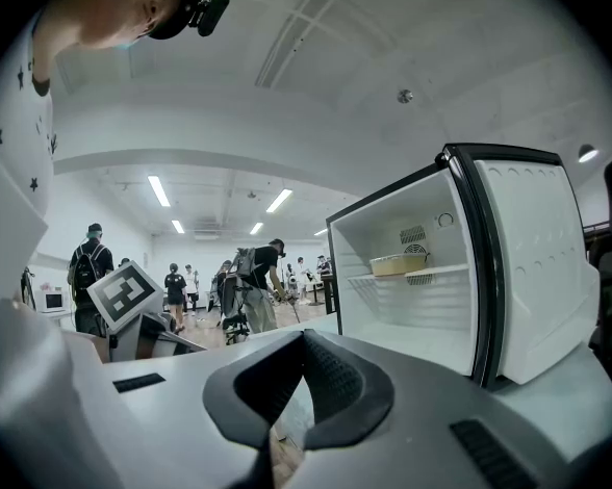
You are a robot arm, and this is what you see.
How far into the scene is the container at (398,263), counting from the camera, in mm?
About 350 mm

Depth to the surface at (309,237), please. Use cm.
About 508.4 cm

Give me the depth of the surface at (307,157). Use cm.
About 164.3 cm

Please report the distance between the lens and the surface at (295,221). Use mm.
About 4780 mm

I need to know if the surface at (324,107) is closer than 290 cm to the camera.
Yes

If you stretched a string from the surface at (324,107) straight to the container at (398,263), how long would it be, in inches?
About 101.4 in

